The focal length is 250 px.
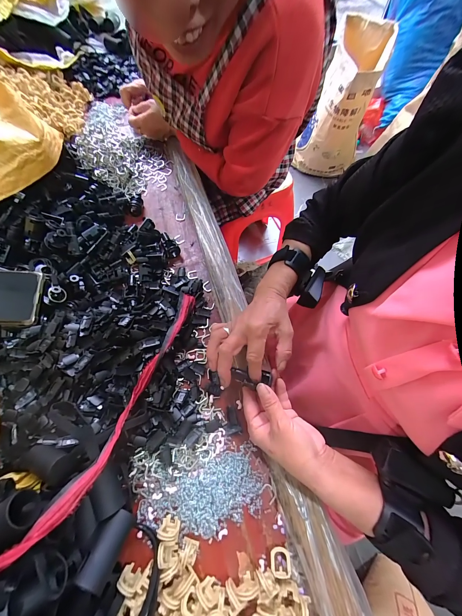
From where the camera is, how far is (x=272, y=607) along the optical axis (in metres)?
0.256

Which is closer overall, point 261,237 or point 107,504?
point 107,504

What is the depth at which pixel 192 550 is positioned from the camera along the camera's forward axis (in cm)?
28.0

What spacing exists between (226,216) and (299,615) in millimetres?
716

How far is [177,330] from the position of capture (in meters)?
0.363

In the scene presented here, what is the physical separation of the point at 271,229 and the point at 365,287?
1.149 m

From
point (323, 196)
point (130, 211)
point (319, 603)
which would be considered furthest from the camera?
point (130, 211)

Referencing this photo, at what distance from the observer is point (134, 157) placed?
55.5 centimetres

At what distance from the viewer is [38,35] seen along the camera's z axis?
2.024 feet

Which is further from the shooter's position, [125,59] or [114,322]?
[125,59]

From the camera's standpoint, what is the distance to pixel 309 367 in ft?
1.272

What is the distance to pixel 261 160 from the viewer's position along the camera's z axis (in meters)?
0.435

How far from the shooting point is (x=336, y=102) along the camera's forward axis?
1044mm

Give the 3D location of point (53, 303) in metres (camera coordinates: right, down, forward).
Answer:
(-0.263, -0.007, 0.363)

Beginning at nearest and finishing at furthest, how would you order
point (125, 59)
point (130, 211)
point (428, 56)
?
point (130, 211), point (125, 59), point (428, 56)

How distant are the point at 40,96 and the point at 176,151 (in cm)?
33.8

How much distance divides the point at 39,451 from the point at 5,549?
0.090 m

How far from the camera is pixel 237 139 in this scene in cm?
39.9

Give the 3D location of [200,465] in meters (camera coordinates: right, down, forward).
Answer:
(-0.039, 0.199, 0.310)

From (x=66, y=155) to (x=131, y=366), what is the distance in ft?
1.527

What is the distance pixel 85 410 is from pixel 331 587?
341mm

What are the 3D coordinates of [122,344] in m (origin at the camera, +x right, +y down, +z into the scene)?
(-0.155, 0.052, 0.350)

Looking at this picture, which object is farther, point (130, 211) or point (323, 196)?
point (130, 211)
